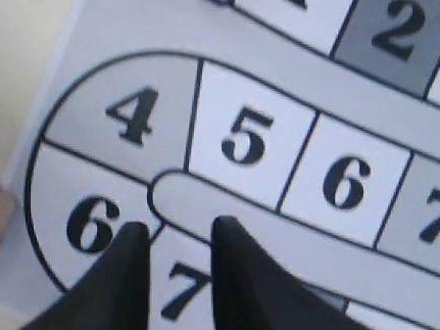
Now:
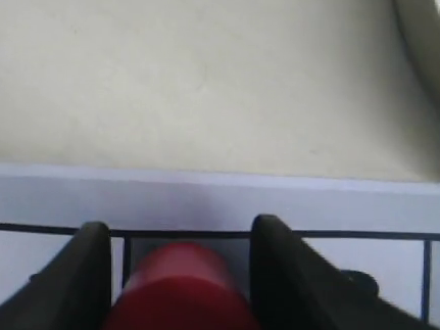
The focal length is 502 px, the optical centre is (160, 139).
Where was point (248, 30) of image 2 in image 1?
out of view
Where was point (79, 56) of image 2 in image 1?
out of view
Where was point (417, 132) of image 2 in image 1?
out of view
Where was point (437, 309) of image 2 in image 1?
out of view
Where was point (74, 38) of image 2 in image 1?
out of view
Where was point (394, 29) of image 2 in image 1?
out of view
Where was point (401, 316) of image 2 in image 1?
on the gripper
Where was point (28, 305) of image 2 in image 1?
on the gripper
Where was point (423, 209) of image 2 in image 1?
out of view
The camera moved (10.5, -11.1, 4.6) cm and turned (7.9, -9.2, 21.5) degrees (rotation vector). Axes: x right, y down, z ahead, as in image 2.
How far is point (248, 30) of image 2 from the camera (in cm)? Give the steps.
Match in image 1: out of view, so can't triangulate
Depth ≈ 16.7 cm
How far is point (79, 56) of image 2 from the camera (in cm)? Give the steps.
Match in image 1: out of view, so can't triangulate
Depth ≈ 16.7 cm
